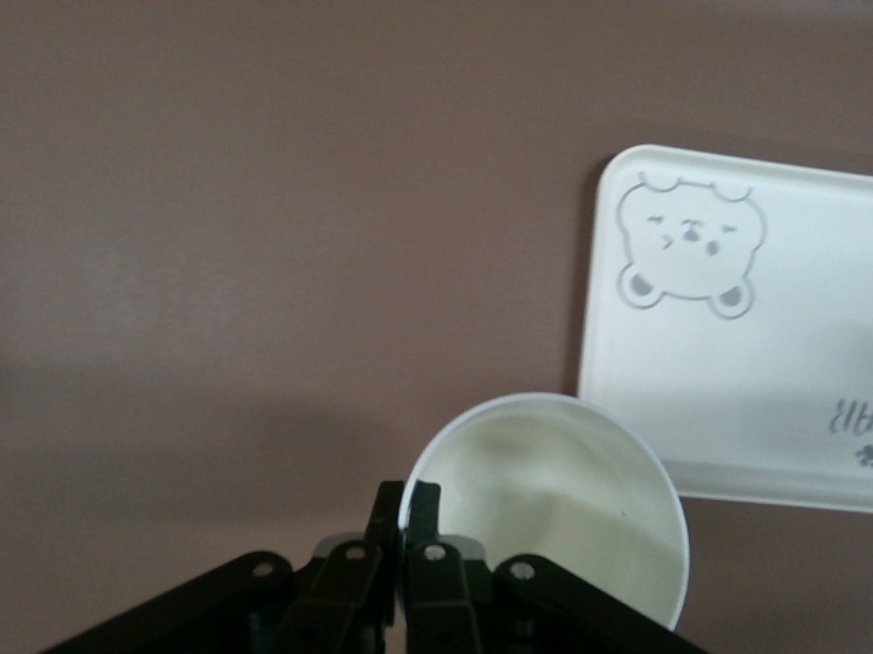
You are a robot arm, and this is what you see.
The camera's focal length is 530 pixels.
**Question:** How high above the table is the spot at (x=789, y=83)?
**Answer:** Around 0.000 m

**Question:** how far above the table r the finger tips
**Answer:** Around 0.168 m

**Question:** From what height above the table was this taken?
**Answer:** Around 0.334 m

